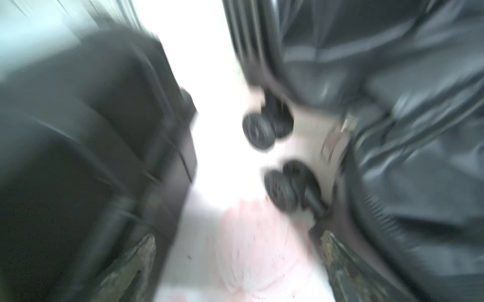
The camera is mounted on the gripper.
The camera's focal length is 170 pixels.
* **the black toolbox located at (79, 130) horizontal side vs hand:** left
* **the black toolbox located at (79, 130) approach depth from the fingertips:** 1.0 cm
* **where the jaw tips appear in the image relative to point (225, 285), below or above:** above
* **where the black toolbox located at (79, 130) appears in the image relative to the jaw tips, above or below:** above
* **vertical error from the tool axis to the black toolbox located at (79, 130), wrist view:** up: 6.0 cm
